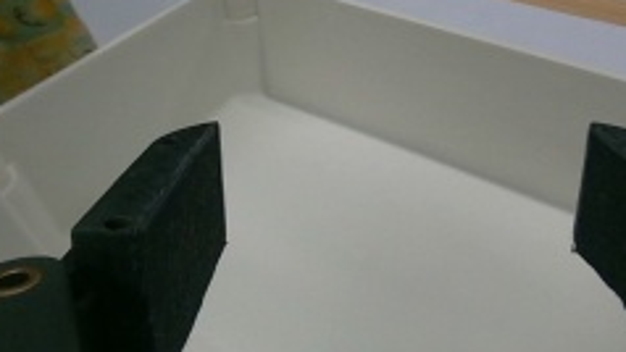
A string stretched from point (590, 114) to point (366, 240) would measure 0.12 meters.
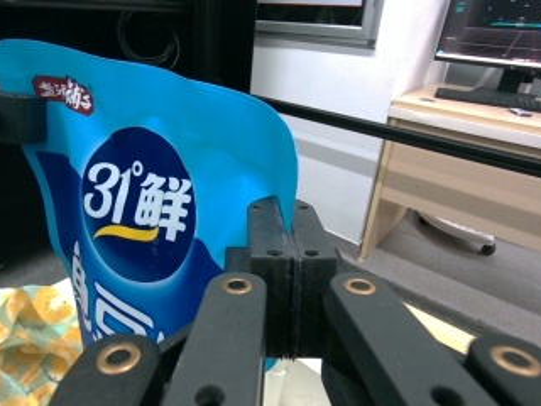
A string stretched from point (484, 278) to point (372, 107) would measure 0.92 meters.
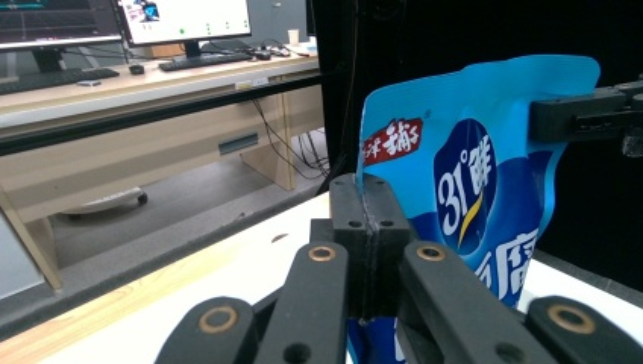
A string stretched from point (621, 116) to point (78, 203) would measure 1.58 meters.
